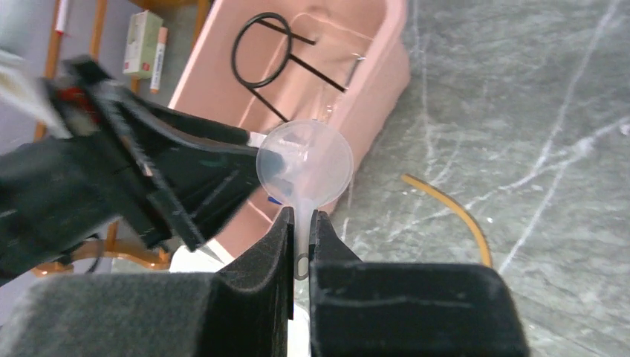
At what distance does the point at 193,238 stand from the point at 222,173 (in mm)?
41

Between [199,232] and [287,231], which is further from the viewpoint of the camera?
[199,232]

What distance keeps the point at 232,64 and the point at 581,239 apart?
39.3 cm

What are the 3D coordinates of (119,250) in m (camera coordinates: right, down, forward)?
(-0.369, 0.134, 0.585)

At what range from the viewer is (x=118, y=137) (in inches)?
6.37

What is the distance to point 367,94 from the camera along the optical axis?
0.978 ft

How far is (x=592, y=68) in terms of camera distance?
304 mm

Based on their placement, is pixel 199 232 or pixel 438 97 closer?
pixel 199 232

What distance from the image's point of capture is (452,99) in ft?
1.193

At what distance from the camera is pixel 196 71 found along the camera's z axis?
37.0cm

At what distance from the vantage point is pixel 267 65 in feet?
1.455

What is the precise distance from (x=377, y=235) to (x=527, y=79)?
0.764ft

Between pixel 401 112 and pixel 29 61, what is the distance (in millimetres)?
573

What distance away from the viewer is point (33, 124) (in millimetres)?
506

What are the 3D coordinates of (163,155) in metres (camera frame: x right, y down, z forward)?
(-0.084, -0.011, 0.170)

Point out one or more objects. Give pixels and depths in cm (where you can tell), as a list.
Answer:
- clear funnel [305,161]
- small box [143,44]: 58.2 cm

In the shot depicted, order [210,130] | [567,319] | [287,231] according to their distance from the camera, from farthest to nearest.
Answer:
[567,319], [210,130], [287,231]

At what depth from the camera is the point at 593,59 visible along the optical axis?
305mm
